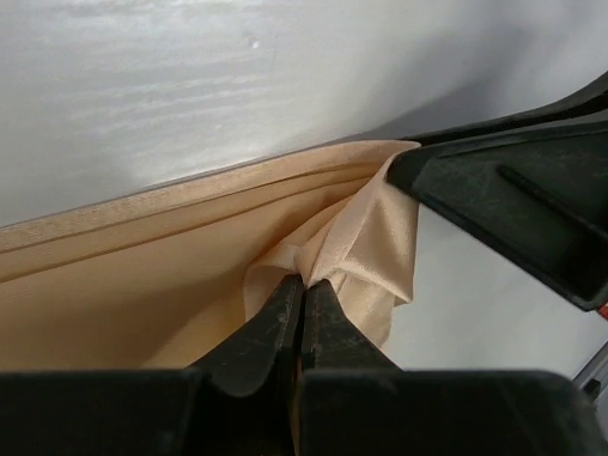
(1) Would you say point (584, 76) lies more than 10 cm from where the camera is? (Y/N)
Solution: Y.
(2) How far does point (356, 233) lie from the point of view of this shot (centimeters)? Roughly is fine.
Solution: 15
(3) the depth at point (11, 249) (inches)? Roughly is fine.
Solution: 5
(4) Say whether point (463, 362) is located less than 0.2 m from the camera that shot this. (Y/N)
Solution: N.
